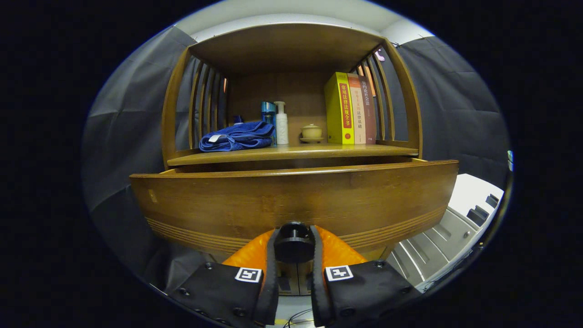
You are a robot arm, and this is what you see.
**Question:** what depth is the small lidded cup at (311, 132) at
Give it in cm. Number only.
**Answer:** 50.3

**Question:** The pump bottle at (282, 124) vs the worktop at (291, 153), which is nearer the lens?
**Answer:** worktop

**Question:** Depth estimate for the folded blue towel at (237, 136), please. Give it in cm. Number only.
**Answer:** 32.6

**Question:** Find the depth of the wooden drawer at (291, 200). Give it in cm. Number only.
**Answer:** 14.6

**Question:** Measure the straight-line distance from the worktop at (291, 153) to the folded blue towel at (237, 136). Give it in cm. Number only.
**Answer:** 16.2

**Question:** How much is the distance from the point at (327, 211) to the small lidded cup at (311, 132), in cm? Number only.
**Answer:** 40.6

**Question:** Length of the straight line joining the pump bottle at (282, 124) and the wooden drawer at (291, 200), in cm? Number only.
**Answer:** 45.2

